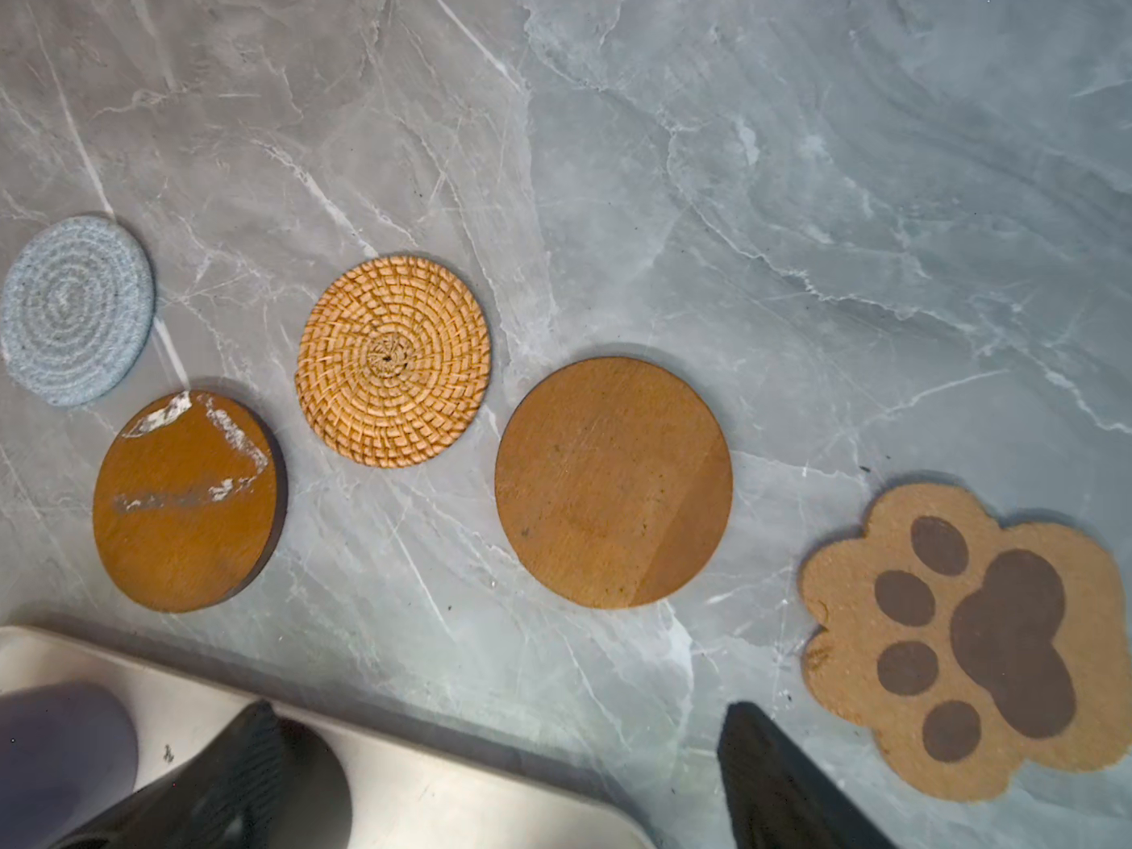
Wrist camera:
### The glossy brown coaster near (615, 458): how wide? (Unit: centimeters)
10.9

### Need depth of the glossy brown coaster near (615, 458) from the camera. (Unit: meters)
0.255

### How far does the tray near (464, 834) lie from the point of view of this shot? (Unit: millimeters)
251

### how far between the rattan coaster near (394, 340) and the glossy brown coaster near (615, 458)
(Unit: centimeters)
12.8

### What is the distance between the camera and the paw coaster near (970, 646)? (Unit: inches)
8.9

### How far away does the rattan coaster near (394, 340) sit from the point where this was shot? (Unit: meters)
0.287

